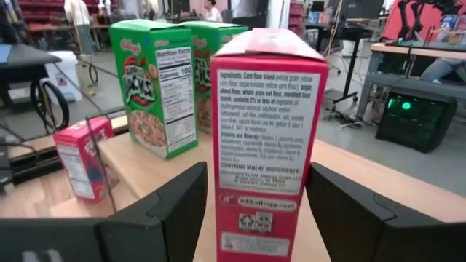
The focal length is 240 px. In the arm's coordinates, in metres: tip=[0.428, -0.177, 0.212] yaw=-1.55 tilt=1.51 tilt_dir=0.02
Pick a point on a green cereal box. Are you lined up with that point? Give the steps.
Green cereal box: at (151, 44)
Where the gripper would land if lowered straight down: (259, 173)
Gap right in the picture ~ -0.077 m
Gap up in the picture ~ 0.107 m
Picture right, in the arm's axes = (cos(yaw), sin(yaw)) = (cos(-1.55), sin(-1.55)) = (0.021, -1.000)
Picture up, in the arm's axes = (-sin(yaw), cos(yaw)) = (1.000, 0.021)
Move = gap right * picture right + gap up * picture up = -0.077 * (0.021, -1.000) + 0.107 * (1.000, 0.021) = (0.105, 0.079) m
Target = tip + move = (0.428, -0.177) + (0.105, 0.079) = (0.533, -0.098) m
Distance to move = sqrt(0.105**2 + 0.079**2) = 0.131 m
Lined up (within 0.02 m)? 0.131 >= 0.02, so no
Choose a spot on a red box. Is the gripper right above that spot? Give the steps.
Red box: at (76, 151)
Where the gripper would land if lowered straight down: (259, 173)
Gap right in the picture ~ -0.244 m
Gap up in the picture ~ 0.207 m
Picture right, in the arm's axes = (cos(yaw), sin(yaw)) = (cos(-1.55), sin(-1.55)) = (0.021, -1.000)
Picture up, in the arm's axes = (-sin(yaw), cos(yaw)) = (1.000, 0.021)
Move = gap right * picture right + gap up * picture up = -0.244 * (0.021, -1.000) + 0.207 * (1.000, 0.021) = (0.202, 0.248) m
Target = tip + move = (0.428, -0.177) + (0.202, 0.248) = (0.630, 0.071) m
Distance to move = sqrt(0.202**2 + 0.248**2) = 0.320 m
Lined up (within 0.02 m)? 0.320 >= 0.02, so no
